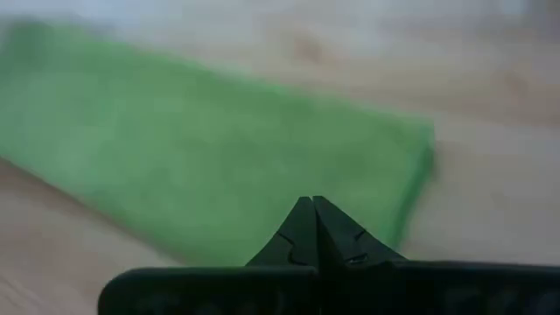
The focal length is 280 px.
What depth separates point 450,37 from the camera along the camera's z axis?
7.21 inches

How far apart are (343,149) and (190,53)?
0.148 metres

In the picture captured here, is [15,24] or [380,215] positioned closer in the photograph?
[380,215]

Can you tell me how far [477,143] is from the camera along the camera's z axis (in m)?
0.138

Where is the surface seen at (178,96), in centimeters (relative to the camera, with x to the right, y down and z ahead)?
(-6.4, -3.9, 17.9)

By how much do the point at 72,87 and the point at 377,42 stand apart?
0.707 feet

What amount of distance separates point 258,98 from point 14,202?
15.4 centimetres

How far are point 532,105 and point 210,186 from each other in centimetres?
17.0

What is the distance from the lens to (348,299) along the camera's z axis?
0.063 metres

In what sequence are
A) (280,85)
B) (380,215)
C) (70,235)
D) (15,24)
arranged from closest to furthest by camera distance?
(380,215)
(70,235)
(280,85)
(15,24)

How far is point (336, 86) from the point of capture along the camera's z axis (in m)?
0.174

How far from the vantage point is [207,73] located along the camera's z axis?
0.610 ft

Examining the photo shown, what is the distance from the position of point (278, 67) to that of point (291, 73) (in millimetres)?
11

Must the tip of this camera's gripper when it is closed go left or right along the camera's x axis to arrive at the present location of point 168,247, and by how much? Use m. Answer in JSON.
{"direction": "left", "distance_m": 0.062}

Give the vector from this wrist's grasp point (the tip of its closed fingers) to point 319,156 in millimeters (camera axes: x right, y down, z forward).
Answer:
(9, -20, 31)

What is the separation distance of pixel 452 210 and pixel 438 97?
68 millimetres

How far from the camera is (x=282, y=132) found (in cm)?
15.1

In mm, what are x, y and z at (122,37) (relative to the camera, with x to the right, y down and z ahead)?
(-138, -107, 249)

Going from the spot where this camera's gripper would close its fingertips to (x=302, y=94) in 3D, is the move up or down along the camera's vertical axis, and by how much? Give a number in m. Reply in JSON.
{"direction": "up", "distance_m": 0.055}

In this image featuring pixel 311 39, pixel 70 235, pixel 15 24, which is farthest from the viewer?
pixel 15 24

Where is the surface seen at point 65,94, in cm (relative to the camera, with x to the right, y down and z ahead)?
(-15.1, -4.6, 19.8)

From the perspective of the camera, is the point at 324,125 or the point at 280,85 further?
the point at 280,85

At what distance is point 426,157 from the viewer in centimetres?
13.4

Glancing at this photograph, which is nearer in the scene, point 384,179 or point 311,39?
point 384,179

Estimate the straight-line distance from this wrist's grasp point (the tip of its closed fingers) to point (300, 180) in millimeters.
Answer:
28

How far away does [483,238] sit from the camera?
4.49 inches

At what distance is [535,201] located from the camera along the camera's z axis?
0.389ft
